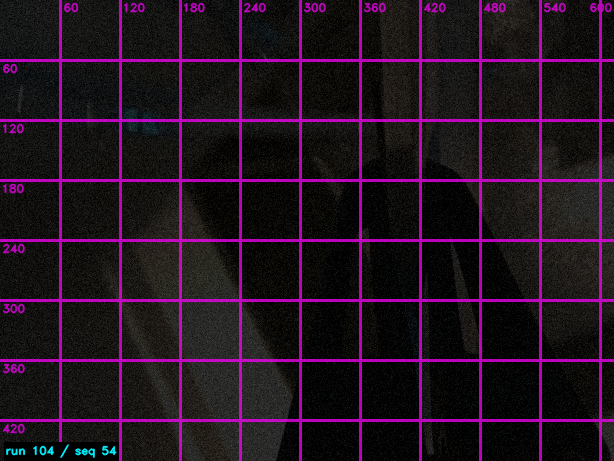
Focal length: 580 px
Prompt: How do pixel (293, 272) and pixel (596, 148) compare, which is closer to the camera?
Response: I'd say pixel (596, 148).

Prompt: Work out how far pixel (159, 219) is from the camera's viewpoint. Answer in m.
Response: Roughly 0.823 meters from the viewpoint.

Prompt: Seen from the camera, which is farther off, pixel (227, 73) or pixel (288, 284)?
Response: Pixel (288, 284) lies farther out.

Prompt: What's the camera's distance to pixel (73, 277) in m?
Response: About 0.820 meters from the camera.

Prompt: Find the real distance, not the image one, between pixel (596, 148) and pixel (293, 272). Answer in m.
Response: Around 0.466 meters.

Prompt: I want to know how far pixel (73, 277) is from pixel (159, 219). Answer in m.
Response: Around 0.142 meters.

